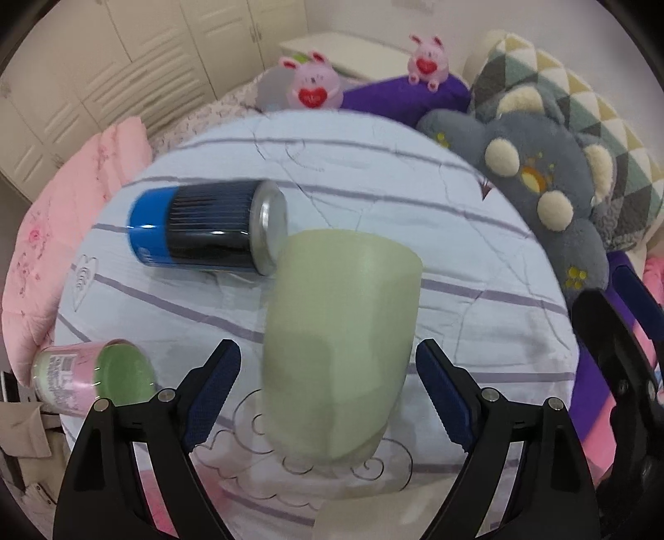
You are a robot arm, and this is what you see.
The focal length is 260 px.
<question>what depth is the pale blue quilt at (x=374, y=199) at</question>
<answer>19.8 centimetres</answer>
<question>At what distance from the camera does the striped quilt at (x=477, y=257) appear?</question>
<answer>17.1 centimetres</answer>
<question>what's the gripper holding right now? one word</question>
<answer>nothing</answer>
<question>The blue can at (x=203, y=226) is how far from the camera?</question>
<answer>13.7 centimetres</answer>
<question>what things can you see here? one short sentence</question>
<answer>a pale green cylindrical object, a blue and black can, a pink and green container, two pink bunny figures, a grey plush toy, a patterned cushion and some white cabinets.</answer>
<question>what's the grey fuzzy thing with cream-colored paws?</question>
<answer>a plush toy</answer>
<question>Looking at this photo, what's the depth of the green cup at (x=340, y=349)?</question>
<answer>9.6 centimetres</answer>
